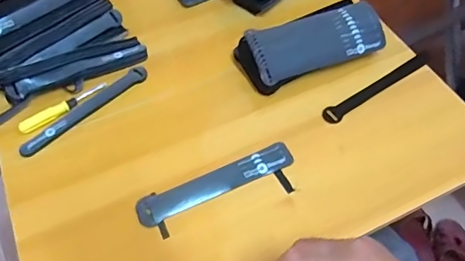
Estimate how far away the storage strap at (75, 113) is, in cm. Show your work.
Endpoints: (19, 154), (145, 69)
Real size ≈ 21.0 cm
Size in pixels = sqrt((145 - 19)^2 + (154 - 69)^2) = 152 px
Focal length ≈ 440 px
Distance = focal length * real size / size in pixels = 440 * 21.0 / 152 = 60.8 cm
